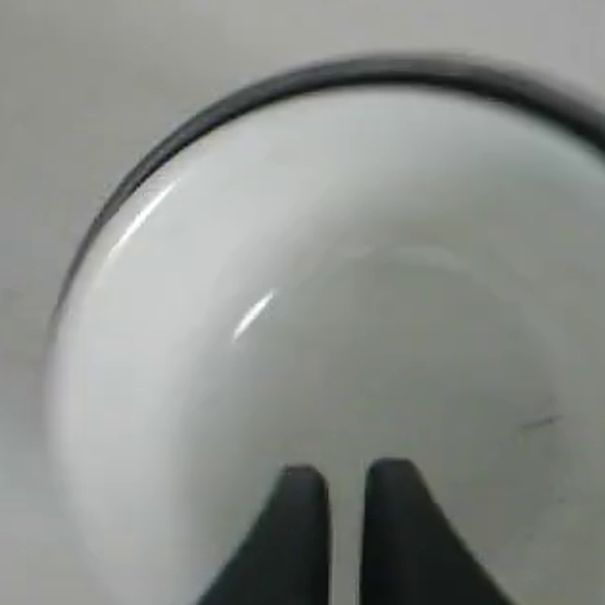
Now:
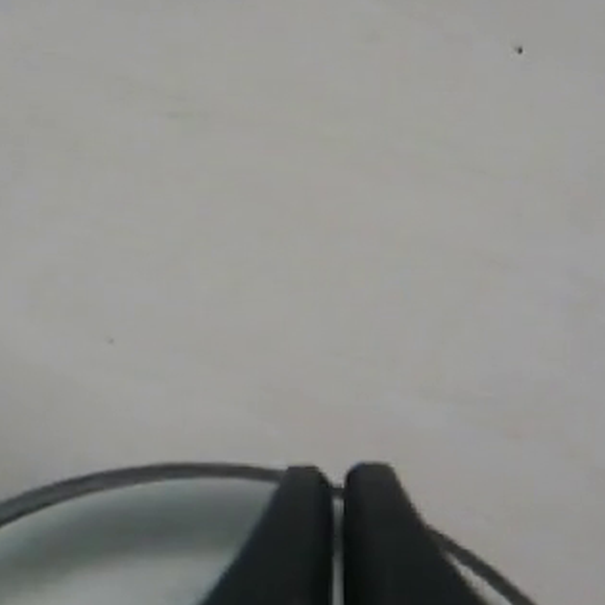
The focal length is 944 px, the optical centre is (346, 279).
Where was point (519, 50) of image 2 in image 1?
out of view
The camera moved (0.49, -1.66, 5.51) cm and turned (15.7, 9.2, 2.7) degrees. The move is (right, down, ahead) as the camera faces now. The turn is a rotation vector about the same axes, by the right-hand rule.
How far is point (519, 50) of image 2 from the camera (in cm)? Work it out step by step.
Match in image 1: out of view, so can't triangulate
Estimated depth ~ 28.1 cm
